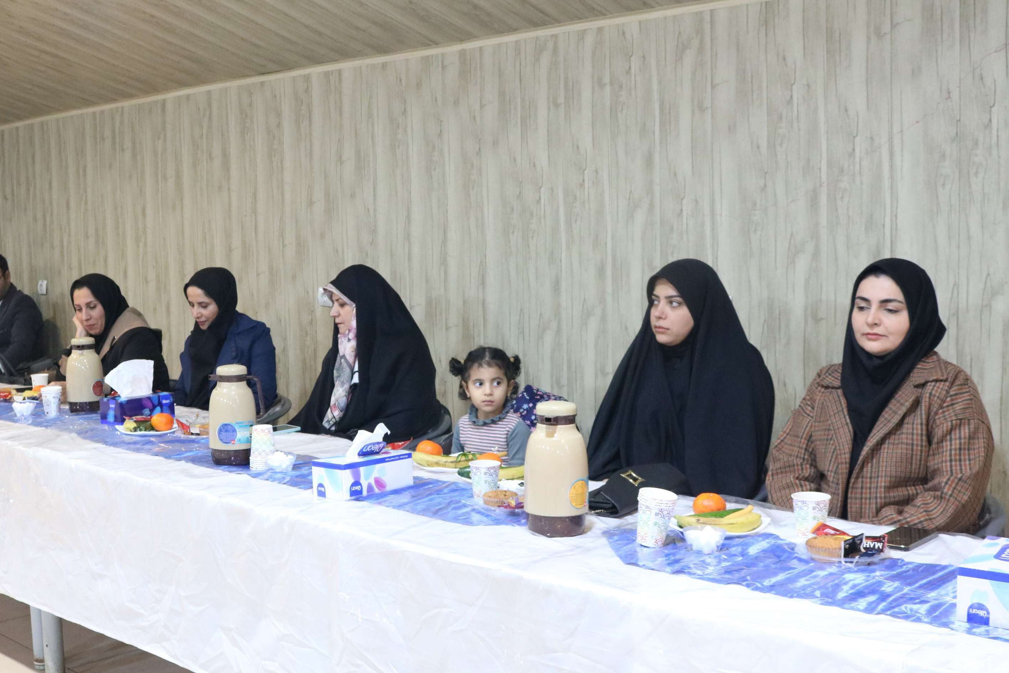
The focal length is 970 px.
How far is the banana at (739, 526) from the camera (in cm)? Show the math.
Opposite edges: (718, 526), (761, 519)
Physical size ≈ 7.9 cm
Size in pixels = √((761 − 718)² + (526 − 519)²) = 44 px
Depth = focal length × physical size / size in pixels = 970 × 7.9 / 44 = 174.2 cm
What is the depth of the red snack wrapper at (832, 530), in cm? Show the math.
Opposite edges: (811, 532), (847, 532)
Physical size ≈ 6.3 cm
Size in pixels = 847 − 811 = 36 px
Depth = focal length × physical size / size in pixels = 970 × 6.3 / 36 = 169.8 cm
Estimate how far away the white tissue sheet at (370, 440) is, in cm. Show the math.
Opposite edges: (345, 455), (388, 429)
Physical size ≈ 11.2 cm
Size in pixels = √((388 − 345)² + (455 − 429)²) = 50 px
Depth = focal length × physical size / size in pixels = 970 × 11.2 / 50 = 217.3 cm
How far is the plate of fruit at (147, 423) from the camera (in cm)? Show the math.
Opposite edges: (119, 428), (176, 421)
Physical size ≈ 17.0 cm
Size in pixels = √((176 − 119)² + (428 − 421)²) = 57 px
Depth = focal length × physical size / size in pixels = 970 × 17.0 / 57 = 289.3 cm
